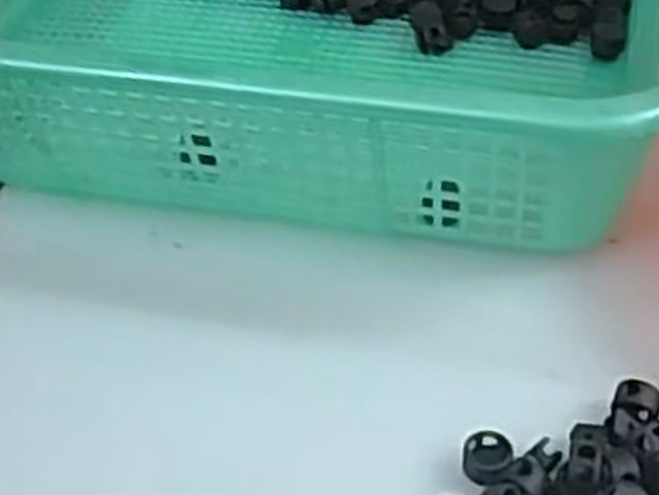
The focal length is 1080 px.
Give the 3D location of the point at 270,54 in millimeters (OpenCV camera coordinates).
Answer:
(-29, -98, 541)

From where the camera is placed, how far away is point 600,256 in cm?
44.2

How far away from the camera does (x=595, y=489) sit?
35.3 centimetres

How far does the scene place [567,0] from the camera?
1.755ft

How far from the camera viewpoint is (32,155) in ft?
1.49

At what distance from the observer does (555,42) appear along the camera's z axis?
529 mm

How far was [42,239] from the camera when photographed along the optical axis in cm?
45.4

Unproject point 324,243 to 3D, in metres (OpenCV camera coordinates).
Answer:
(-0.002, -0.002, 0.465)

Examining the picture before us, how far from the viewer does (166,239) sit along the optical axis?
0.46m

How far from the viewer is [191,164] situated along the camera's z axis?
43.4 centimetres

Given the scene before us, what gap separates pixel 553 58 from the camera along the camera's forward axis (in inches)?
20.66
